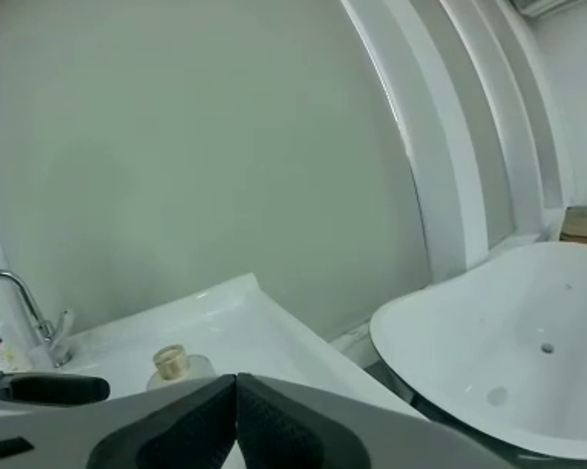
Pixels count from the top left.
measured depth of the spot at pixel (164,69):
61 centimetres
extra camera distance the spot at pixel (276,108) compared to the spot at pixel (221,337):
36 centimetres
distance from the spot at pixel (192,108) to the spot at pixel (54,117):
46 centimetres
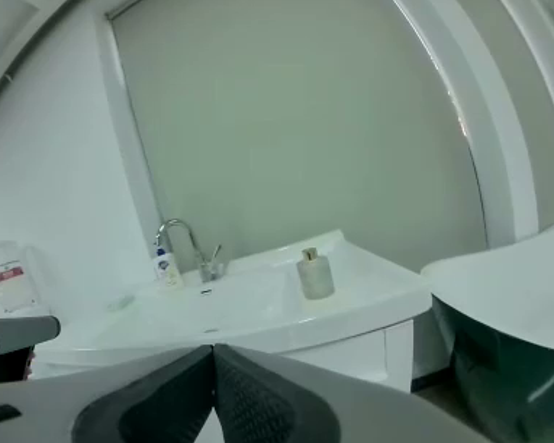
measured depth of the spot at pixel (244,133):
97 centimetres
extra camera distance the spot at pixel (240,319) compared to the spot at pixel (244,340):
37 centimetres
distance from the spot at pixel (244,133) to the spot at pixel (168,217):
55 centimetres
